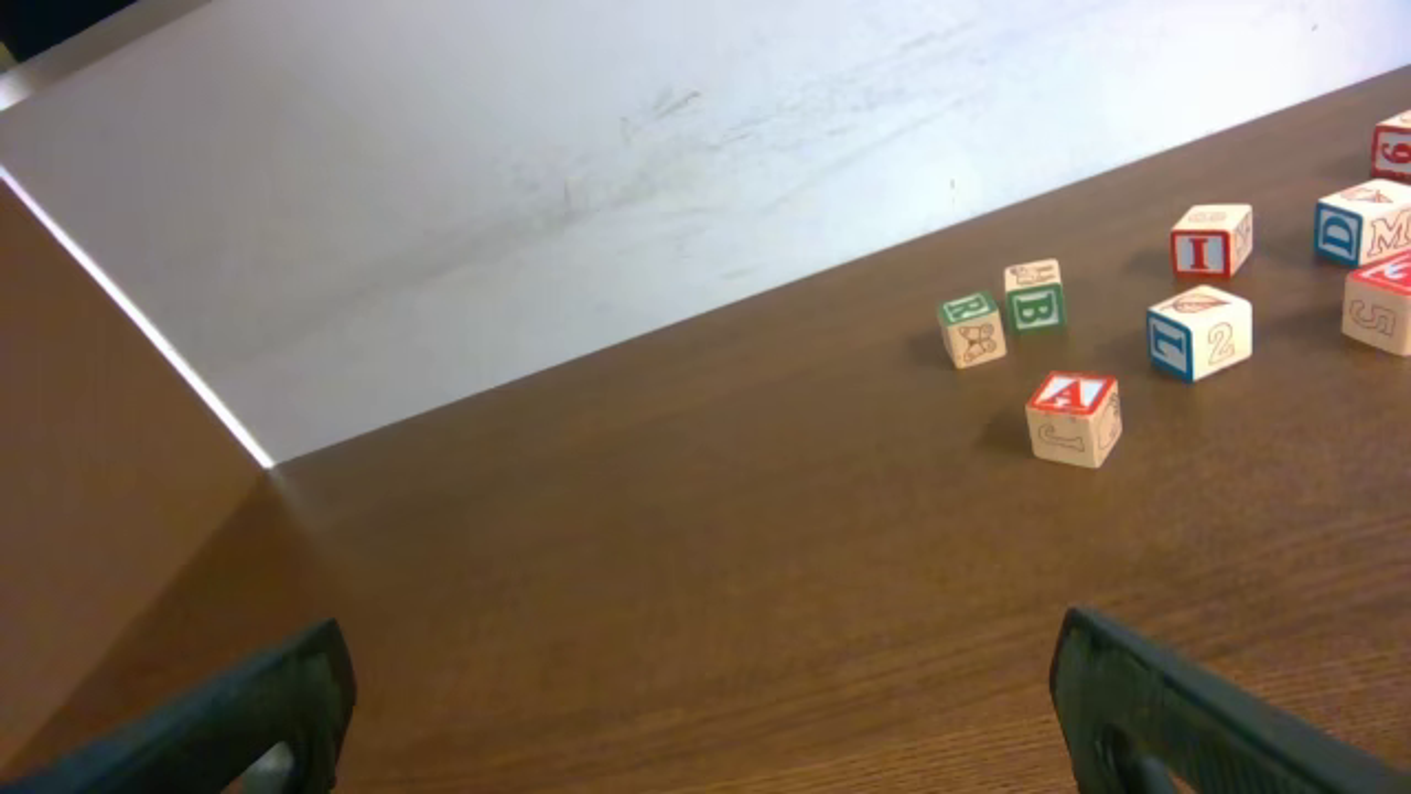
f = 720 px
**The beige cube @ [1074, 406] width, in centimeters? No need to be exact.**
Somewhere near 4 centimeters.

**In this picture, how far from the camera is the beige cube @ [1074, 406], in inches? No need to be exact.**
12 inches.

